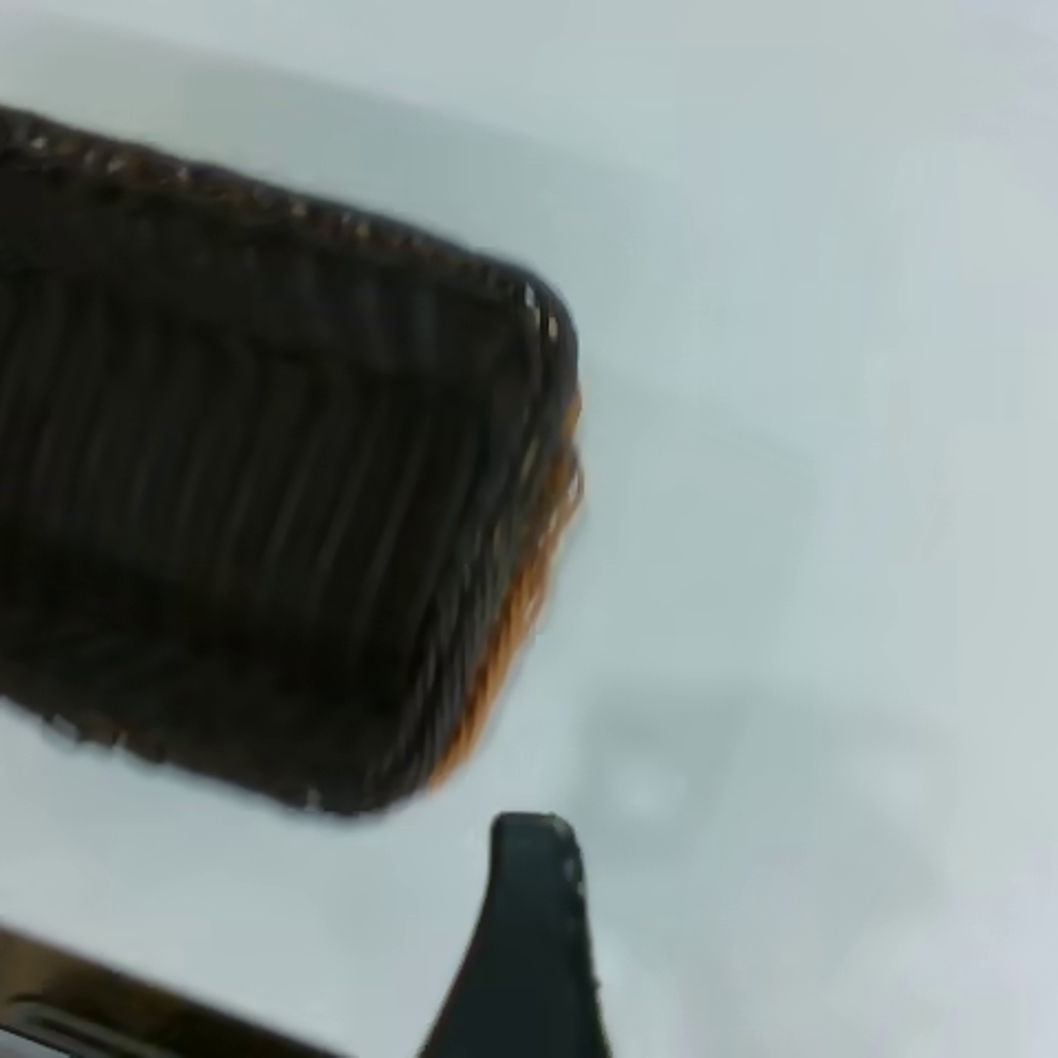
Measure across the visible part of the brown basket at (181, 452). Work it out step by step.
Actual span ≈ 20.2 cm
Opposite edges: (47, 717), (217, 170)
Span in pixels = √((217 - 47)² + (717 - 170)²) = 573 px
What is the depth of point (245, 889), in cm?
57.1
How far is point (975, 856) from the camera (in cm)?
53.6
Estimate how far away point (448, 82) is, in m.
0.589
